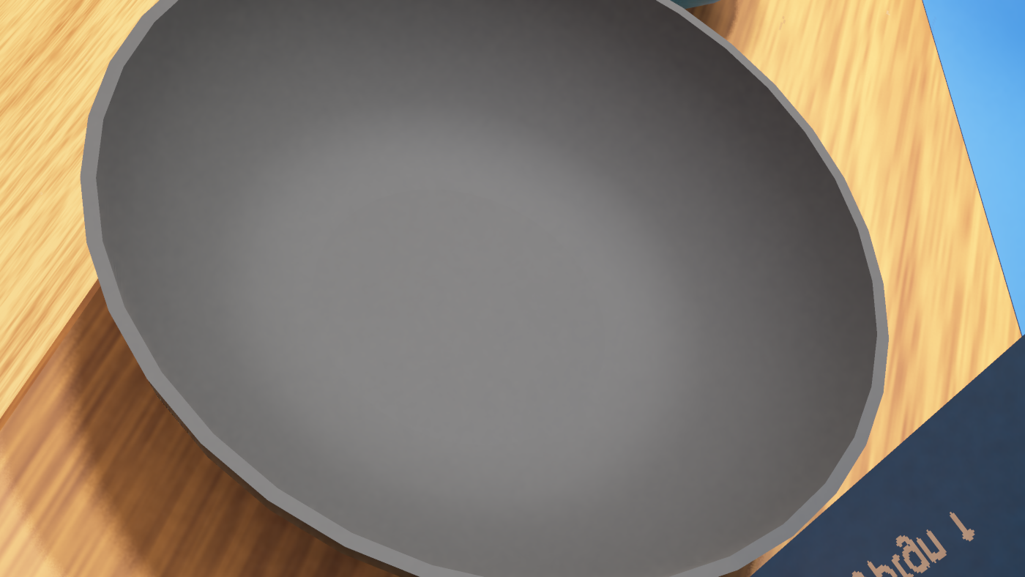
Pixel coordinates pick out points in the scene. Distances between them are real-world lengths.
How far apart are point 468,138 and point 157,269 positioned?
0.333 feet

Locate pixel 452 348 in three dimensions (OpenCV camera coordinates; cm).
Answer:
(-1.4, 1.4, 31.9)

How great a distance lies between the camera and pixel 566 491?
0.304 metres

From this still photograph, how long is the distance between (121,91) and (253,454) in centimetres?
8.2

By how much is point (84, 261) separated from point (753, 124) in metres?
0.818

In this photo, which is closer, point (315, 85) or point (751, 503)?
point (751, 503)

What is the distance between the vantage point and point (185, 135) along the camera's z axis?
307 mm

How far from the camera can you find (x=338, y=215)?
0.331 m

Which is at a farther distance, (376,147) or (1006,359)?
(376,147)

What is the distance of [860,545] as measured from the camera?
228mm

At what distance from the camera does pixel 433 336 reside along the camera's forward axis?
320 mm

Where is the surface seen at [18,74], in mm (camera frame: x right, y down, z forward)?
(-421, -182, 1145)

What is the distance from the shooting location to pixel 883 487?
0.220m

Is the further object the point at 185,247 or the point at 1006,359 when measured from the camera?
the point at 185,247

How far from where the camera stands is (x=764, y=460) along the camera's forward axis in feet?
0.991

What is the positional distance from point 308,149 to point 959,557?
0.621 feet

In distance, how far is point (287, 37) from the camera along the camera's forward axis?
331mm

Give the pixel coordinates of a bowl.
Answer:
(488, 278)
